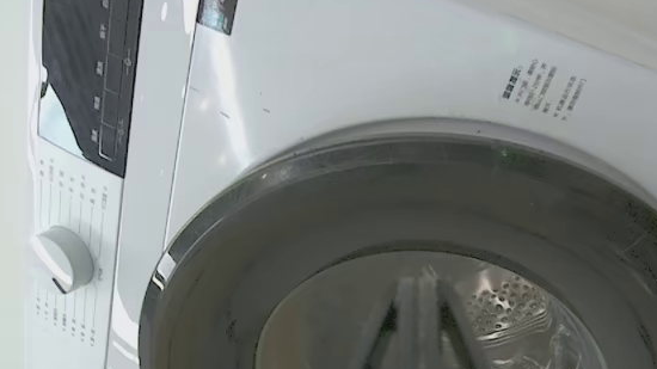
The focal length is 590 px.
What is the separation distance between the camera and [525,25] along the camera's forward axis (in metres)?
0.359

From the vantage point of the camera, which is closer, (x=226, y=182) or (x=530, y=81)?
(x=530, y=81)

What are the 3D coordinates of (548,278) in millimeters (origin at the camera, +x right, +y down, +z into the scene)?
(150, 63, 386)

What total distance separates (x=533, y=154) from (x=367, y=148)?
9.8cm

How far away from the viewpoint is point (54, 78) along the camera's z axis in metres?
0.490

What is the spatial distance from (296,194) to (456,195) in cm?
10.0

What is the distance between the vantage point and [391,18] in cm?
37.8

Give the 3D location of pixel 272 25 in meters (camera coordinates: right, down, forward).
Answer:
(-0.034, -0.100, 0.401)

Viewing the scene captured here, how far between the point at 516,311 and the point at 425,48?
9.56 inches

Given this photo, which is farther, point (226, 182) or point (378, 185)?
point (226, 182)

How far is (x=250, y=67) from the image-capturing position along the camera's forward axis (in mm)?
416

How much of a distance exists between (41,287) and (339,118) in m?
0.335

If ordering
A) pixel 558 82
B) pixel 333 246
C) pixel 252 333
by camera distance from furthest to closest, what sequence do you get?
pixel 252 333 > pixel 333 246 > pixel 558 82

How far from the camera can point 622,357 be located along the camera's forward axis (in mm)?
395

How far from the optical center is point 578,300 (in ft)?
1.267

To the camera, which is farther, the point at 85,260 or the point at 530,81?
the point at 85,260

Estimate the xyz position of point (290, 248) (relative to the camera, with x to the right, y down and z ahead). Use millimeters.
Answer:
(-27, 46, 422)

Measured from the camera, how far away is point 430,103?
39.1 centimetres

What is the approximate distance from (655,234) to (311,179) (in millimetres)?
212

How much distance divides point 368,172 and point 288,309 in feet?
0.580

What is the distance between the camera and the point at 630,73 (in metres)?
0.354

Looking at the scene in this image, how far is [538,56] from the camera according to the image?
364 millimetres

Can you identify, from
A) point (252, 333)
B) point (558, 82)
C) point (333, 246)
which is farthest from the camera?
point (252, 333)
